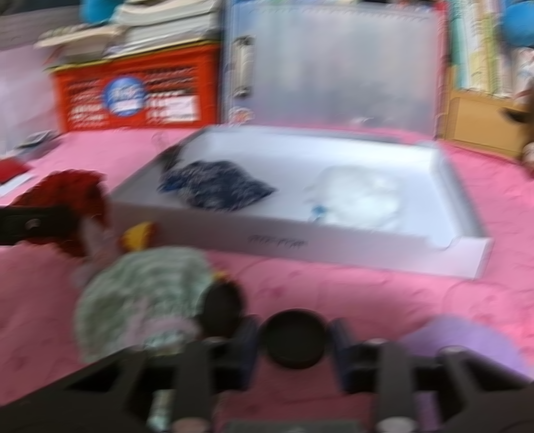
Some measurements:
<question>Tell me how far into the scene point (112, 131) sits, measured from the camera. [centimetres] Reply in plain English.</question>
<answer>The distance between the camera and point (112, 131) comes out to 61.9 centimeters.</answer>
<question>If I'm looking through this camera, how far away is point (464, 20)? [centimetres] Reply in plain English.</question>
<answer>The distance between the camera and point (464, 20) comes out to 45.9 centimeters.</answer>
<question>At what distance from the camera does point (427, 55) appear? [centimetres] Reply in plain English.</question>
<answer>The camera sees point (427, 55) at a depth of 45.0 centimeters.</answer>
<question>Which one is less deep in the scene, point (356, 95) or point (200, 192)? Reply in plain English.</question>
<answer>Weighing point (356, 95) against point (200, 192) for camera distance, the nearer is point (200, 192).</answer>
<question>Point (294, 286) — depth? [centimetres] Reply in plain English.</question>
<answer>Along the camera's viewing axis, point (294, 286) is 22.8 centimeters out.</answer>
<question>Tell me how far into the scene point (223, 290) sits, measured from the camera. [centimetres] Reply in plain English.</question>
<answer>From the viewpoint of this photo, point (223, 290) is 16.9 centimeters away.</answer>
